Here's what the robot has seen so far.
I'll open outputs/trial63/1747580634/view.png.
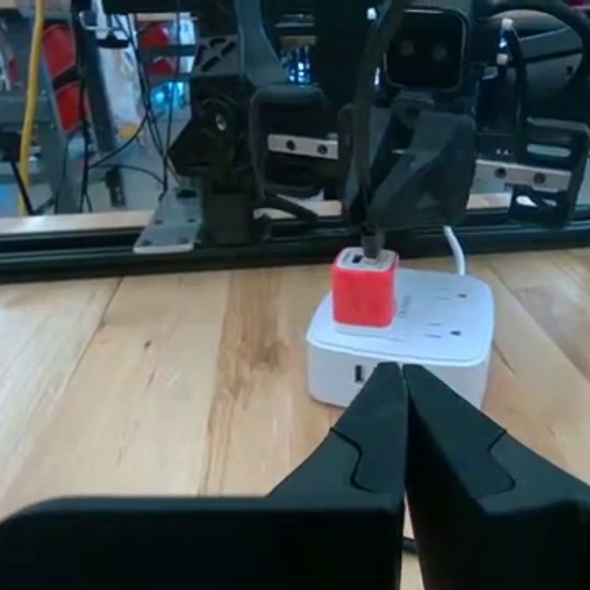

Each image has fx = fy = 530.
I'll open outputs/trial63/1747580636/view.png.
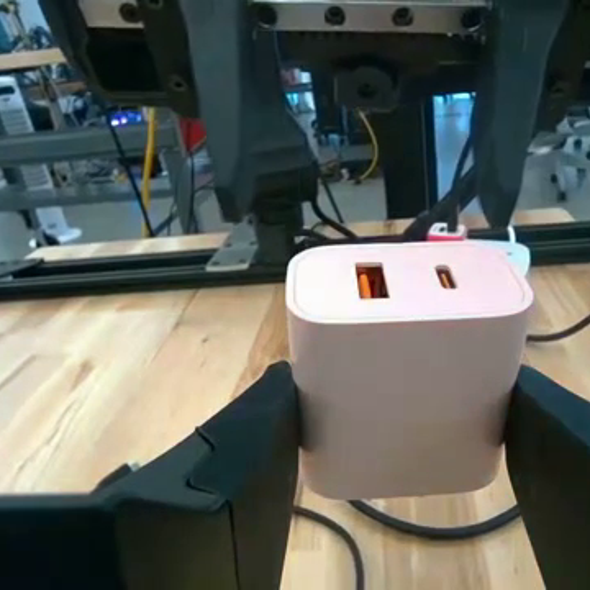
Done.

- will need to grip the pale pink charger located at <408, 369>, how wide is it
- 1.6 inches
